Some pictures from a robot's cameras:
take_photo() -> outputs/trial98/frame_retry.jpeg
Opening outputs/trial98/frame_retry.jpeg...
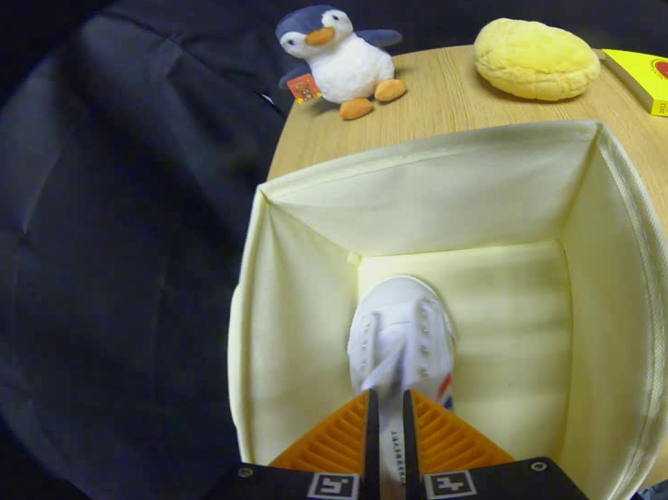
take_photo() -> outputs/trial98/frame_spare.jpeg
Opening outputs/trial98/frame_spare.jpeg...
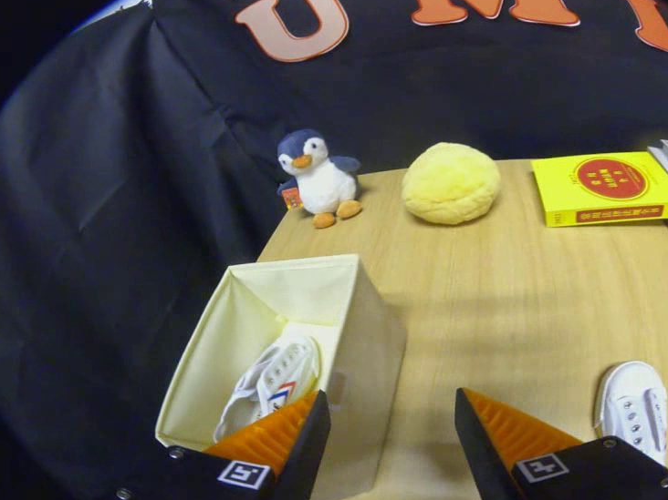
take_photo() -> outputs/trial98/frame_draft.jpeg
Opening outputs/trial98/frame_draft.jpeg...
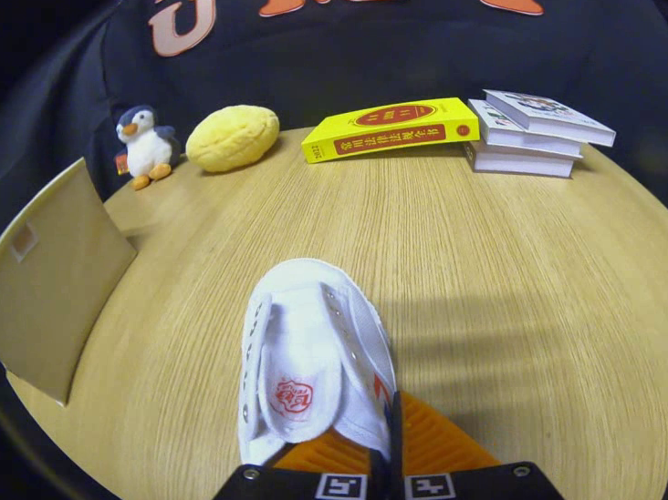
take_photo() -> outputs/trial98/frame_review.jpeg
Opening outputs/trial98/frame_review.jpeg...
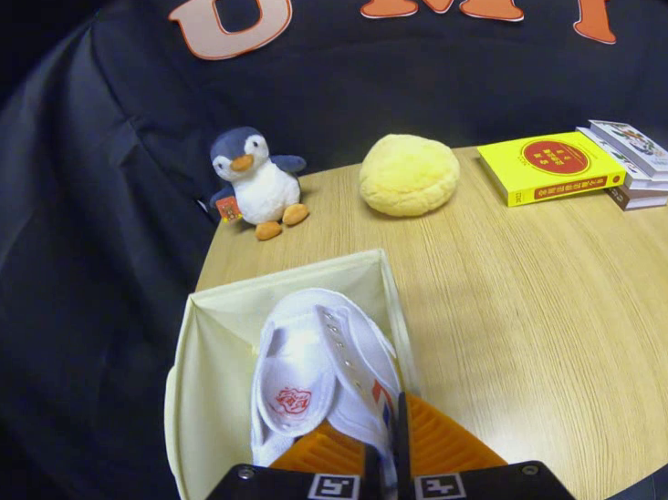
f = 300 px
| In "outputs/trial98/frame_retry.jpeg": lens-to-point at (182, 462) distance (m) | 0.48 |
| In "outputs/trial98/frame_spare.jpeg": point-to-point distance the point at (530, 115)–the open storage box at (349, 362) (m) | 0.64 |
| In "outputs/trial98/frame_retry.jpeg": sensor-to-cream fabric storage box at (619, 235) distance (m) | 0.10 |
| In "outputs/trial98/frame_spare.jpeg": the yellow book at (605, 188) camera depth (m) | 0.32 |
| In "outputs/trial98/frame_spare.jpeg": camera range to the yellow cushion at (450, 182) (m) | 0.42 |
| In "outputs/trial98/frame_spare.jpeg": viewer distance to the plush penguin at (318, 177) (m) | 0.58 |
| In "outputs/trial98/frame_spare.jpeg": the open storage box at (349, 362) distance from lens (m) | 0.23 |
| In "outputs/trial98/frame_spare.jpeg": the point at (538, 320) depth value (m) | 0.30 |
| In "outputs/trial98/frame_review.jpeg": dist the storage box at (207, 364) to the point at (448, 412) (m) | 0.26 |
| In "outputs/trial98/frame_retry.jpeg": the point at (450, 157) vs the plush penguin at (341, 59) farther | plush penguin at (341, 59) |
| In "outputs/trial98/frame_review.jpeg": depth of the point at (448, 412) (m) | 0.26 |
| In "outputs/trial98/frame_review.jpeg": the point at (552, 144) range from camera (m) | 0.45 |
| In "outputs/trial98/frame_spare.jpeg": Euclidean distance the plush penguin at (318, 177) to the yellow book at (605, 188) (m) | 0.52 |
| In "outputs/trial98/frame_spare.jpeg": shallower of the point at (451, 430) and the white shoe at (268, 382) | point at (451, 430) |
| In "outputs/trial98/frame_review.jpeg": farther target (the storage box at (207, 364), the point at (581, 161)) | point at (581, 161) |
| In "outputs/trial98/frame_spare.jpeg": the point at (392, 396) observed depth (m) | 0.31 |
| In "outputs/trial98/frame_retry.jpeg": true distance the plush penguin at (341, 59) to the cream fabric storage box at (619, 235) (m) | 0.39 |
